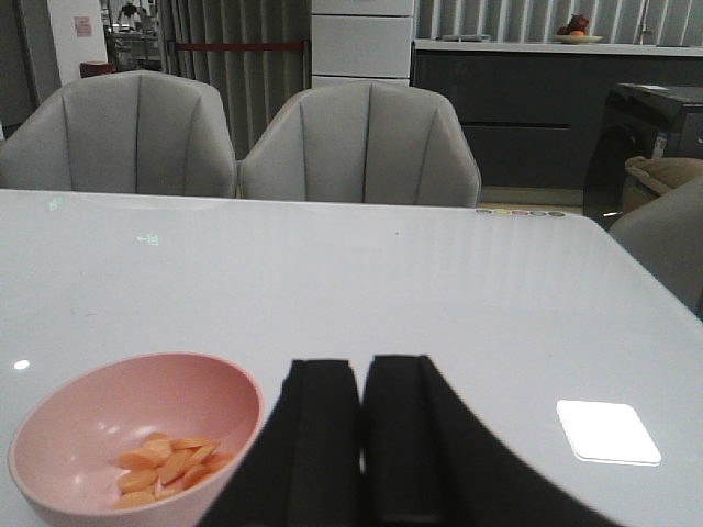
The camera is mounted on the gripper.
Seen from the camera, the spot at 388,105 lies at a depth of 113.4 centimeters.
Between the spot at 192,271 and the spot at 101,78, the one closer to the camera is the spot at 192,271.
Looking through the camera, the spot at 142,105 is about 117.8 centimeters away.
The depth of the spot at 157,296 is 56.7 centimeters.
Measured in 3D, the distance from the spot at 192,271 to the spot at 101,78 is 75.9 centimeters.
